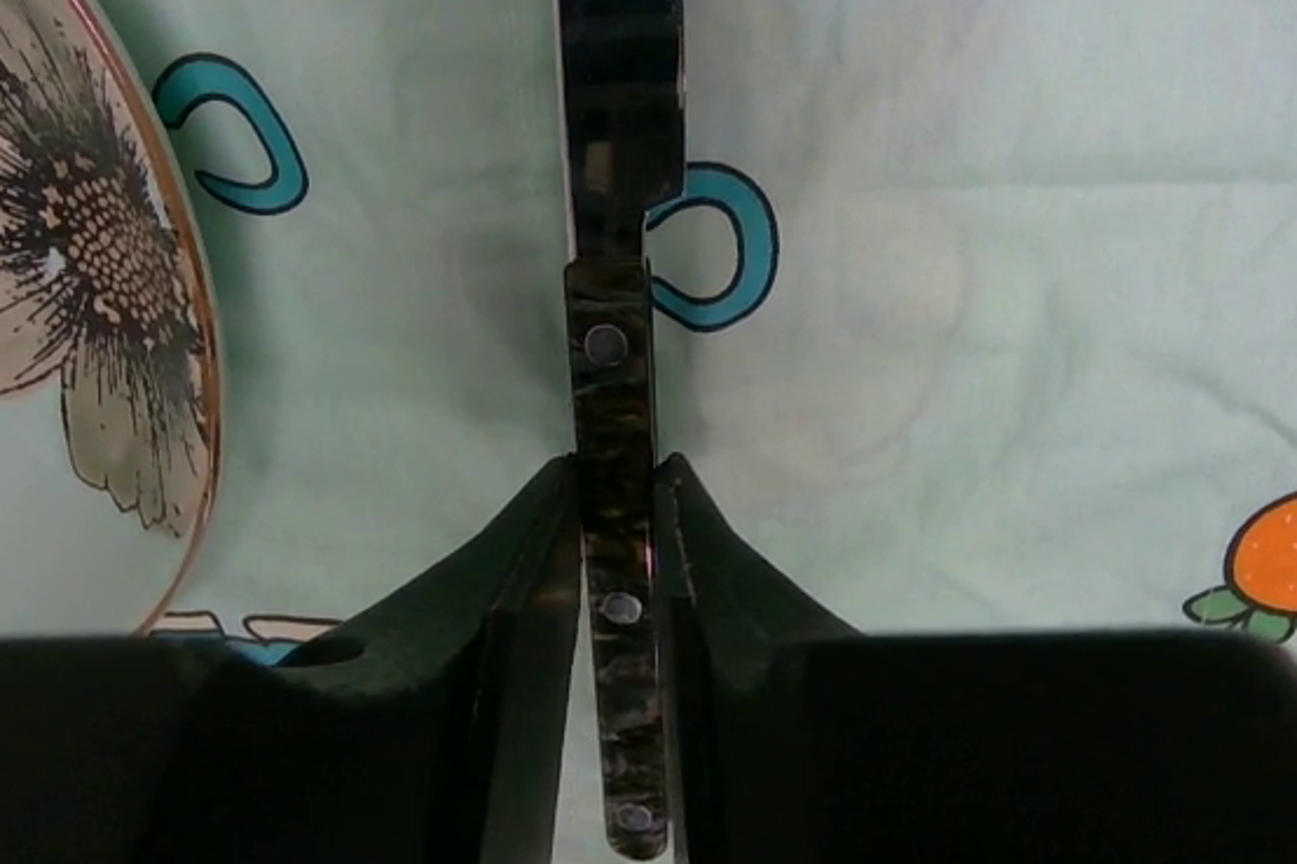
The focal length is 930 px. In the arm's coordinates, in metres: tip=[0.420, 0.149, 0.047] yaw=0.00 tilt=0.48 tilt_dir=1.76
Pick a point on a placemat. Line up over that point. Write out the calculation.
Placemat: pixel (1021, 136)
Where the gripper would land: (618, 473)
Offset right in the image ≈ 0.059 m
Offset up in the image ≈ 0.052 m
Image right, in the arm's axes = (cos(yaw), sin(yaw)) = (cos(0.00), sin(0.00)) = (1.000, 0.000)
Image up, in the arm's axes = (-sin(yaw), cos(yaw)) = (0.000, 1.000)
Move = offset right * image right + offset up * image up = 0.059 * (1.000, 0.000) + 0.052 * (0.000, 1.000) = (0.059, 0.052) m
Target = tip + move = (0.420, 0.149) + (0.059, 0.052) = (0.479, 0.201) m
Length of the move = sqrt(0.059^2 + 0.052^2) = 0.079 m
Already lined up (within 0.02 m)? 0.079 >= 0.02, so no
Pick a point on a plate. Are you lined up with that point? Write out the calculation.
Plate: pixel (38, 254)
Where the gripper would land: (618, 473)
Offset right in the image ≈ -0.095 m
Offset up in the image ≈ 0.034 m
Image right, in the arm's axes = (cos(yaw), sin(yaw)) = (cos(0.00), sin(0.00)) = (1.000, 0.000)
Image up, in the arm's axes = (-sin(yaw), cos(yaw)) = (0.000, 1.000)
Move = offset right * image right + offset up * image up = -0.095 * (1.000, 0.000) + 0.034 * (0.000, 1.000) = (-0.095, 0.034) m
Target = tip + move = (0.420, 0.149) + (-0.095, 0.034) = (0.325, 0.183) m
Length of the move = sqrt((-0.095)^2 + 0.034^2) = 0.101 m
Lined up (within 0.02 m)? 0.101 >= 0.02, so no
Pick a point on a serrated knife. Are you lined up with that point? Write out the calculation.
Serrated knife: pixel (612, 19)
Where the gripper would land: (618, 473)
Offset right in the image ≈ 0.003 m
Offset up in the image ≈ 0.069 m
Image right, in the arm's axes = (cos(yaw), sin(yaw)) = (cos(0.00), sin(0.00)) = (1.000, 0.000)
Image up, in the arm's axes = (-sin(yaw), cos(yaw)) = (0.000, 1.000)
Move = offset right * image right + offset up * image up = 0.003 * (1.000, 0.000) + 0.069 * (0.000, 1.000) = (0.003, 0.069) m
Target = tip + move = (0.420, 0.149) + (0.003, 0.069) = (0.423, 0.218) m
Length of the move = sqrt(0.003^2 + 0.069^2) = 0.069 m
Lined up (within 0.02 m)? 0.069 >= 0.02, so no
